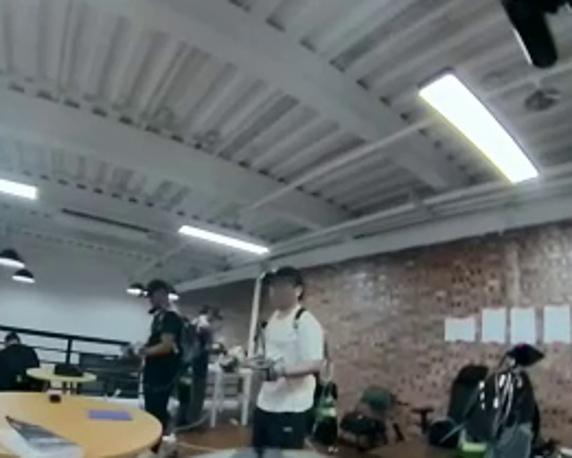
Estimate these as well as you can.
For the point at (185, 253) versus the point at (152, 106), closer to the camera is the point at (152, 106).
Measured in 3D, the distance from the point at (134, 145) to the point at (121, 430) is 7.6 ft.
Ranking the point at (524, 382) and the point at (106, 7) by depth, the farther comes out as the point at (106, 7).
